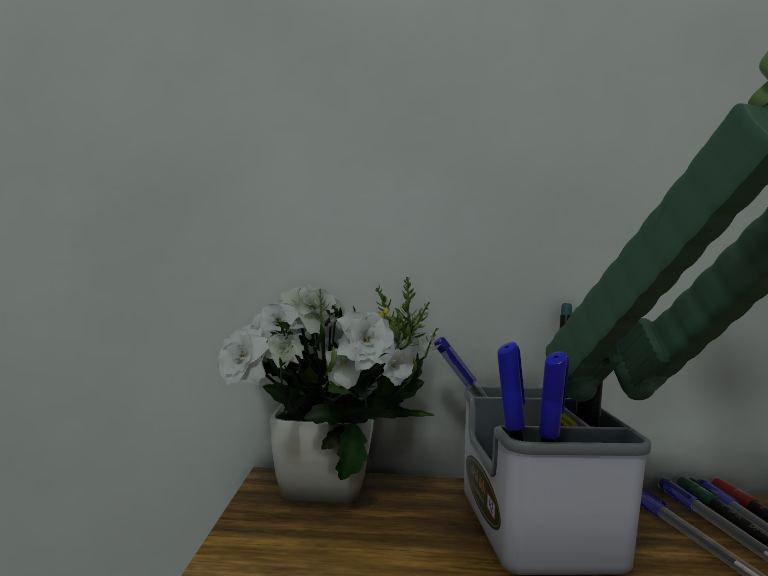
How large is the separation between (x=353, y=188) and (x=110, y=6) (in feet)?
0.767

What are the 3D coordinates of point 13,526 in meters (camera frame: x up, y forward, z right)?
(-0.199, 0.527, -0.310)

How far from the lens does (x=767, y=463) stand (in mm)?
498

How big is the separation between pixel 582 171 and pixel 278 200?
0.237m

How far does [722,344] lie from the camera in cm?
49.1

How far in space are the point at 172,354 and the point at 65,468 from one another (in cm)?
13.3

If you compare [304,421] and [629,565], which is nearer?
[629,565]

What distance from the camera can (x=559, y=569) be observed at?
0.361 metres

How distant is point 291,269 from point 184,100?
0.509ft

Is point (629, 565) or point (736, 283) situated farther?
point (629, 565)

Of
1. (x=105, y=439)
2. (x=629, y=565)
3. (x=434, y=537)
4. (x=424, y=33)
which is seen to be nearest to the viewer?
(x=629, y=565)

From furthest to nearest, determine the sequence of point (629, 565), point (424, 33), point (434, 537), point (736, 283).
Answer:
point (424, 33) > point (434, 537) > point (629, 565) > point (736, 283)

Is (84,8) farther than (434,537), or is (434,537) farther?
(84,8)

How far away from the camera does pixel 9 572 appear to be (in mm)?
530

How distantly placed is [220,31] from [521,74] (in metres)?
0.233

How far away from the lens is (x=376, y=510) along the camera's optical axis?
0.438 meters

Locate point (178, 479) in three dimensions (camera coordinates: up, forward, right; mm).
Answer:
(-157, 518, -169)

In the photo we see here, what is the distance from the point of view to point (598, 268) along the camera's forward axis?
49.0 centimetres

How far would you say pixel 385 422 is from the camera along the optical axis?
507 mm

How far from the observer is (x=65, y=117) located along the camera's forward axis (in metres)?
0.495

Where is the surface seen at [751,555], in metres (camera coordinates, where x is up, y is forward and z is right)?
(-0.168, 0.397, 0.231)

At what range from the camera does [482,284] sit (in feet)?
1.622

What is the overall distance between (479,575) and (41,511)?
14.89 inches
